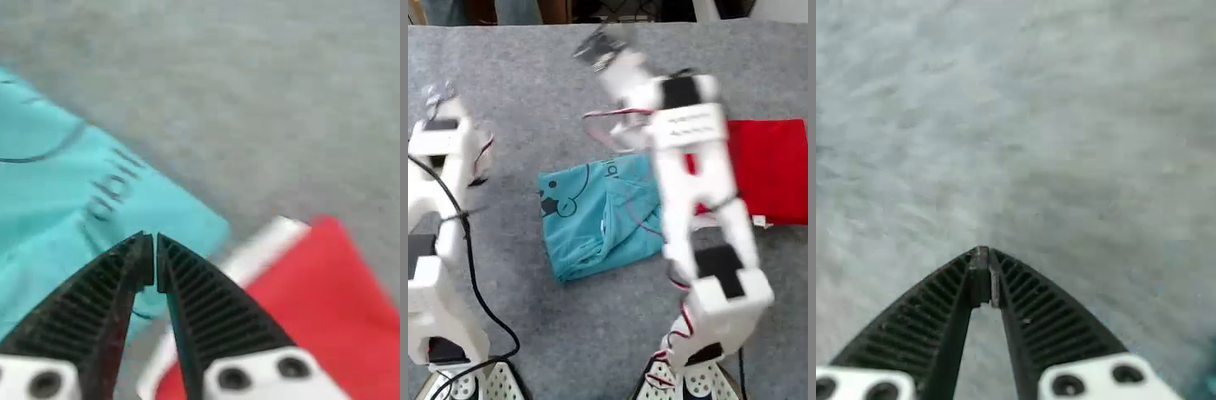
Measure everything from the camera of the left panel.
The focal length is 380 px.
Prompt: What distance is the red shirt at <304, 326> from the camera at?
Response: around 23.3 cm

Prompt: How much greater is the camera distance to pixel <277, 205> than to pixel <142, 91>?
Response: around 3.3 cm

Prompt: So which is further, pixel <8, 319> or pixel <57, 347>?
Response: pixel <8, 319>

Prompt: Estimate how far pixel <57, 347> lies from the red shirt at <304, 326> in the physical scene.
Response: around 18.3 cm

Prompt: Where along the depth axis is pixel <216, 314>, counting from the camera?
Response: around 9.5 cm

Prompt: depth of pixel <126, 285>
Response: around 10.7 cm

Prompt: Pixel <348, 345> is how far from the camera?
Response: around 24.5 cm

